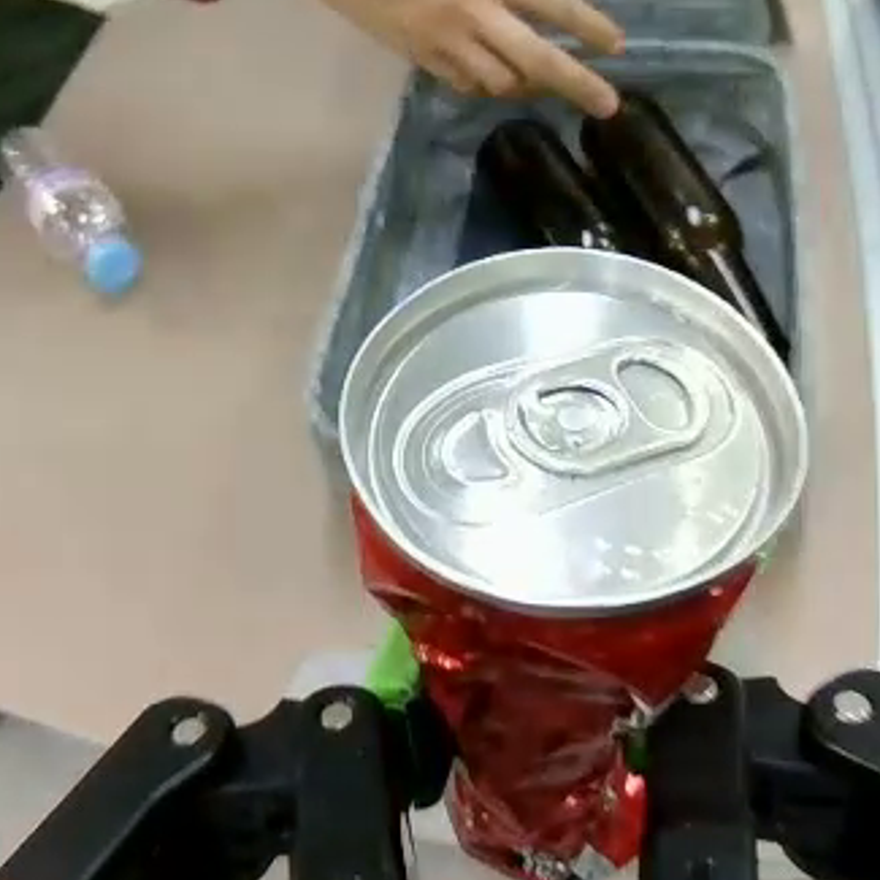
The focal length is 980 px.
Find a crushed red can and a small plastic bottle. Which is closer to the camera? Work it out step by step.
Crushed red can: at (572, 434), depth ≈ 10.4 cm
Small plastic bottle: at (74, 212), depth ≈ 60.4 cm
Comparison: 10.4 < 60.4
Closer to the camera: crushed red can
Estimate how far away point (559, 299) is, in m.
0.11
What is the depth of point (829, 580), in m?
0.42
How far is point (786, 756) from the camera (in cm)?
9.5
